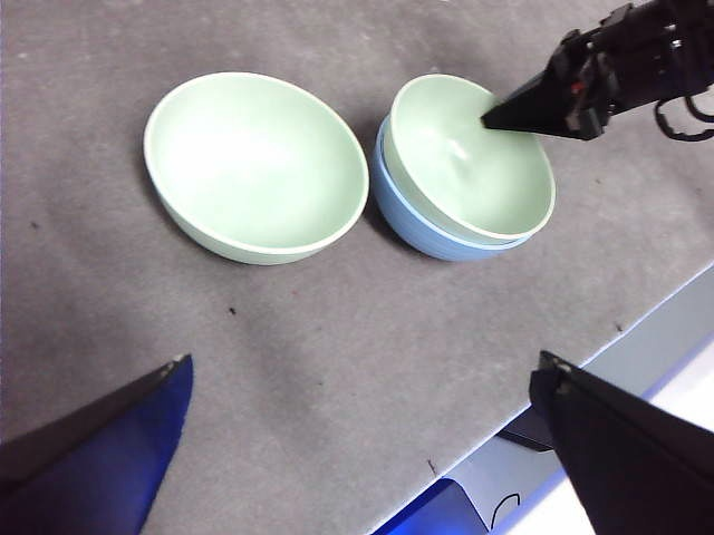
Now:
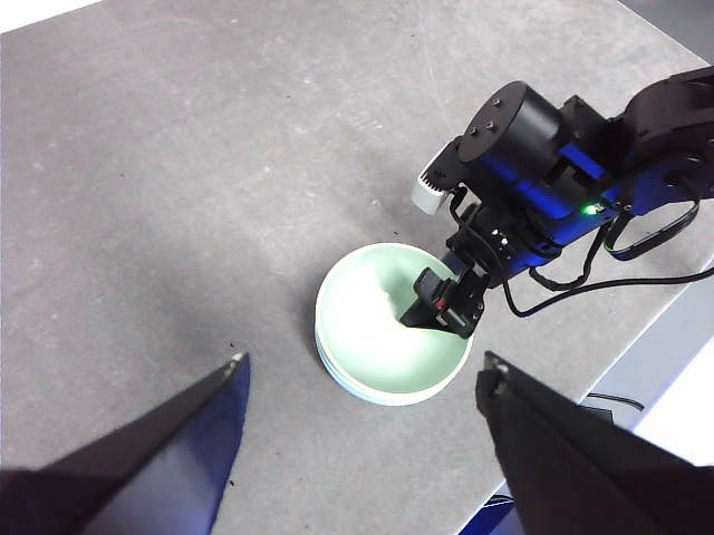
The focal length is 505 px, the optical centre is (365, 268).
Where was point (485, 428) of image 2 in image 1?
[534, 329]
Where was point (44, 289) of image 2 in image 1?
[17, 23]
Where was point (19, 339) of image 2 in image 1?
out of view
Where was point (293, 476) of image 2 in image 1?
[311, 323]
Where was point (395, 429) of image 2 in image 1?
[435, 303]
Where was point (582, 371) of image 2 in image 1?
[634, 299]
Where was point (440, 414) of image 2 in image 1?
[486, 300]
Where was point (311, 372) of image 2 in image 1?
hidden
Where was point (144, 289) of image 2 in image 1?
[150, 64]
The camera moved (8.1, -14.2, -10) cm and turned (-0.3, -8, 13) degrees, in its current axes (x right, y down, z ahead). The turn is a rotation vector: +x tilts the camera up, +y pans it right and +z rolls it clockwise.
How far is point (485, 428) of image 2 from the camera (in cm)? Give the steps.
Match in image 1: (534, 329)
Lens distortion: small
With the camera's turn undone = (534, 329) rotated by (0.3, 8, -13) degrees = (626, 280)
Shift in y = 280 − 428 = -148 px
Pixels from centre = 280 − 268 = 12 px
Depth = (focal length × move down − pixels from centre × move ahead) / shift = (505 × (-14.2) − 12 × (-10)) / (-148) = (-7171 − (-120)) / (-148) = -7051 / (-148) = 47.6 cm
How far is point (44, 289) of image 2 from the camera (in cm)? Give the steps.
Match in image 1: (17, 23)
Lens distortion: small
With the camera's turn undone = (17, 23) rotated by (0.3, 8, -13) degrees = (70, 111)
Shift in y = 111 − 289 = -178 px
Pixels from centre = 111 − 268 = -157 px
Depth = (focal length × move down − pixels from centre × move ahead) / shift = (505 × (-14.2) − (-157) × (-10)) / (-178) = (-7171 − 1570) / (-178) = -8741 / (-178) = 49.1 cm
